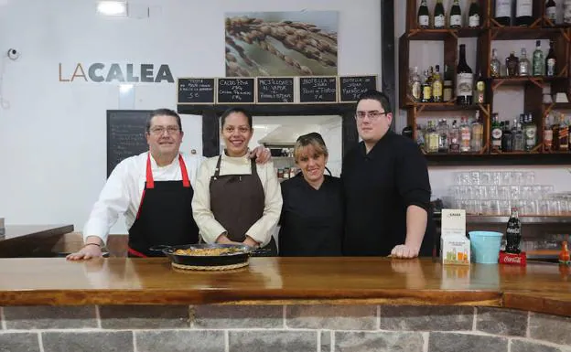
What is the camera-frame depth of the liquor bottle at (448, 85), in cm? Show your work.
Edge pixels: (448, 65), (447, 102)
True span parallel to the image plane ≈ 32.4 cm
Span in pixels = √((448 − 447)² + (102 − 65)²) = 37 px
Focal length ≈ 450 px
Distance = focal length × true span ÷ span in pixels = 450 × 32.4 ÷ 37 = 394.1 cm
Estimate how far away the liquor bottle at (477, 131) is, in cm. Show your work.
Edge pixels: (477, 110), (477, 152)
True span parallel to the image plane ≈ 36.1 cm
Span in pixels = 152 − 110 = 42 px
Distance = focal length × true span ÷ span in pixels = 450 × 36.1 ÷ 42 = 386.8 cm
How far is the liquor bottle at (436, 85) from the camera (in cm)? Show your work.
Edge pixels: (437, 64), (437, 102)
True span parallel to the image plane ≈ 32.1 cm
Span in pixels = 102 − 64 = 38 px
Distance = focal length × true span ÷ span in pixels = 450 × 32.1 ÷ 38 = 380.1 cm
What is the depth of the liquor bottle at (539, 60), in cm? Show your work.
Edge pixels: (538, 39), (538, 75)
True span parallel to the image plane ≈ 31.4 cm
Span in pixels = 75 − 39 = 36 px
Distance = focal length × true span ÷ span in pixels = 450 × 31.4 ÷ 36 = 392.5 cm
